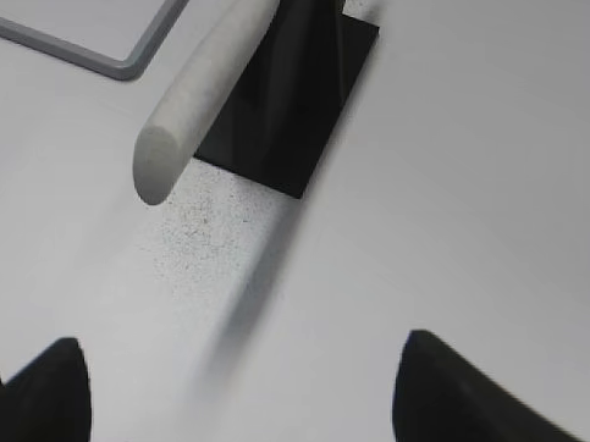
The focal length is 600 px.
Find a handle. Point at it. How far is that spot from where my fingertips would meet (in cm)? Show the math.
Where the fingertips would meet: at (247, 383), depth ~ 12.1 cm
Handle: at (178, 125), depth ~ 21.7 cm
Forward = object depth - fingertip depth = 21.7 - 12.1 = 9.6 cm
Right of the fingertips ~ -2.6 cm
Down from the fingertips ~ -7.3 cm
Straight-line distance = sqrt(forward**2 + right**2 + down**2) = sqrt(9.6**2 + (-2.6)**2 + (-7.3)**2) = 12.3 cm
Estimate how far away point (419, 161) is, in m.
0.40
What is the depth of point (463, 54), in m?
0.44
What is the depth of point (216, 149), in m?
0.39
